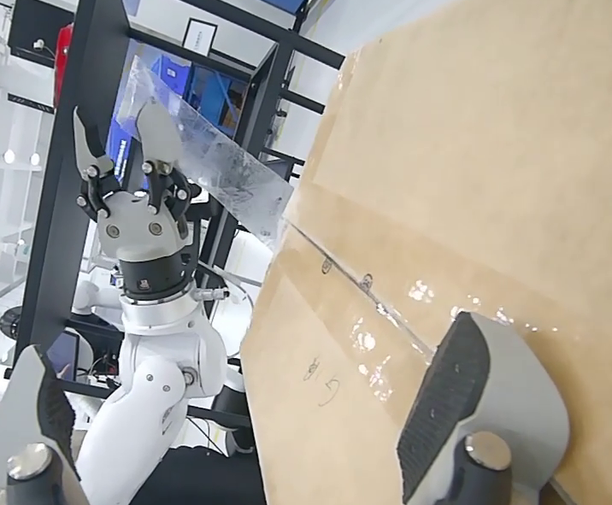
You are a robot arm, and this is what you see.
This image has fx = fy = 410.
depth to the spot at (422,503) ... 7.4 centimeters
depth of the spot at (470,372) ... 8.7 centimeters
camera depth of the brown cardboard box at (587,154) ... 10.3 centimeters
the spot at (552,32) compared to the spot at (414,242), nearer ... the spot at (552,32)
depth to the spot at (109,461) ... 35.0 centimeters
front-most of the spot at (521,297), the spot at (154,133) ... the spot at (521,297)
